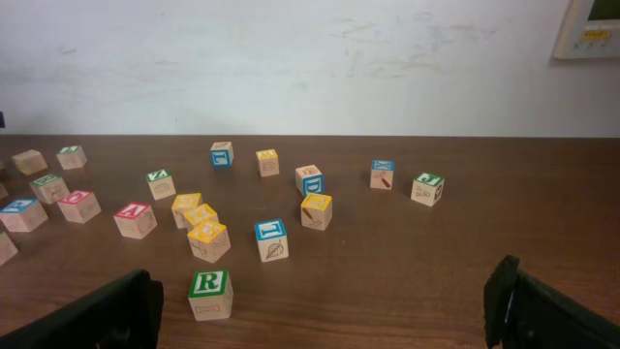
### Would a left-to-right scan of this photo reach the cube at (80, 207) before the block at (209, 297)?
yes

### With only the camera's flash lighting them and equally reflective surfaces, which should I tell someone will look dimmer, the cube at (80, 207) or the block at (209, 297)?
the cube

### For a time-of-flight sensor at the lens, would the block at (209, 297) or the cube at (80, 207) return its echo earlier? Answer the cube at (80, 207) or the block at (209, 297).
the block

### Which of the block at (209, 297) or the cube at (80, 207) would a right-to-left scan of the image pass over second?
the cube

